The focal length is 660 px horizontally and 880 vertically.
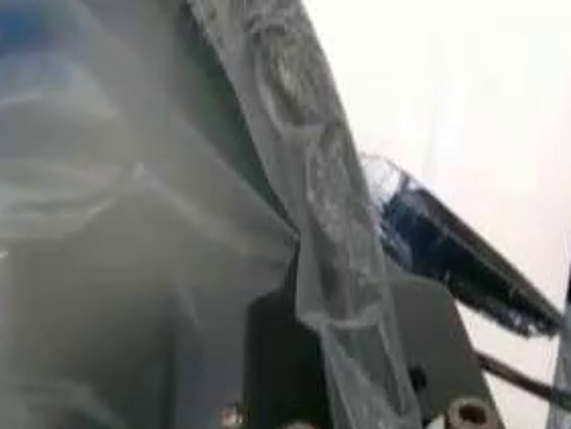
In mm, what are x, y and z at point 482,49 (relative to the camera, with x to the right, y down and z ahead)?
(125, -78, 429)

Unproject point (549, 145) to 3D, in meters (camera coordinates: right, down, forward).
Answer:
(0.179, -0.035, 0.454)

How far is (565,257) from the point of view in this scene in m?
0.478

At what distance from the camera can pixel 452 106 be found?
1.413ft

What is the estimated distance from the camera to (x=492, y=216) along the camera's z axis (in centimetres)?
45.6

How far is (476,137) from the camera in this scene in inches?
17.30

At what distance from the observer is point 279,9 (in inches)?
4.15

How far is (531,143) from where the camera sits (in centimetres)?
45.1

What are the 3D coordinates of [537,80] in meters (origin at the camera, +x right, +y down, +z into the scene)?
(0.166, -0.066, 0.442)

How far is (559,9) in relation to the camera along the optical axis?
1.433 feet

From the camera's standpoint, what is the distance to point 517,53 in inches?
17.15

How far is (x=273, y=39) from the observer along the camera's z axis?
0.104 m
